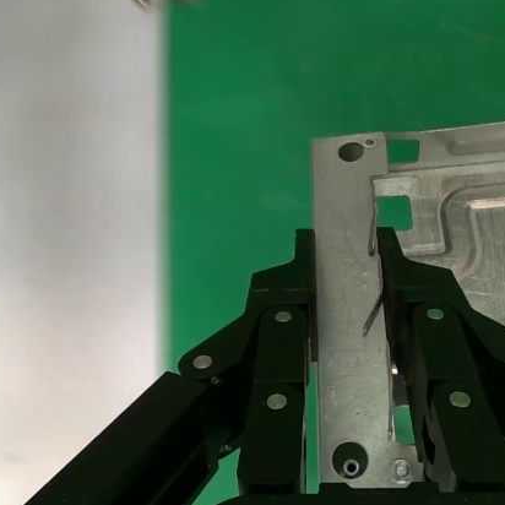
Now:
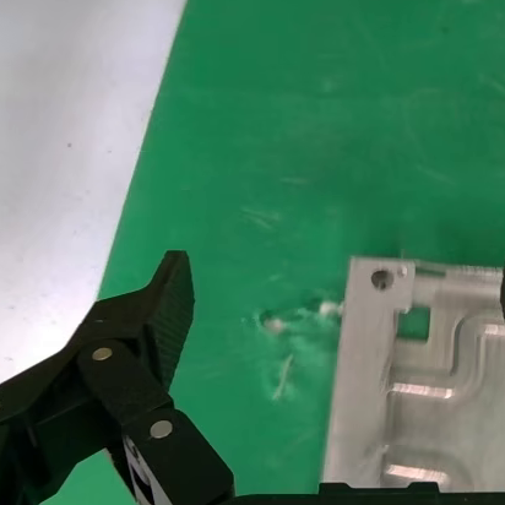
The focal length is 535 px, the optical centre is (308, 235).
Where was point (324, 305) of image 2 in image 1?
moved
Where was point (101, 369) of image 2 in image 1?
on the gripper
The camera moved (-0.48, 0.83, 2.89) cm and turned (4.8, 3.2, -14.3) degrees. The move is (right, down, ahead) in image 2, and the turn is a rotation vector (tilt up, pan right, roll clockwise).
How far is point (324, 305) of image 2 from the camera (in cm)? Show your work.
In image 1: it moved, so can't triangulate
Depth ~ 21.7 cm
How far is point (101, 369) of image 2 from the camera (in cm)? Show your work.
In image 1: it moves with the camera, so can't triangulate
Depth ~ 10.5 cm
